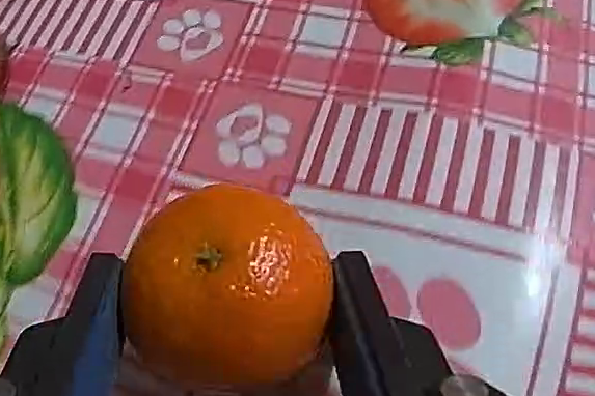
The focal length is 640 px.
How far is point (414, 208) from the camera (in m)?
0.140
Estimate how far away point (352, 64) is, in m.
0.166
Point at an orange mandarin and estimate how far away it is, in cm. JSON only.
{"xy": [227, 286], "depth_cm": 9.8}
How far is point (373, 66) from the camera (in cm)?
16.4
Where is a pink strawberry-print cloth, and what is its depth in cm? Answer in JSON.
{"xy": [551, 132], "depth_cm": 14.2}
